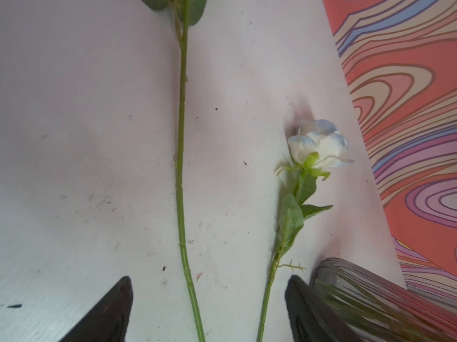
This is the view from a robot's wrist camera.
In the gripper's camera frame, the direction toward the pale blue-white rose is up.
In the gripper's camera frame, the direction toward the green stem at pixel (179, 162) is up.
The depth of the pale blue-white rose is 232 mm.
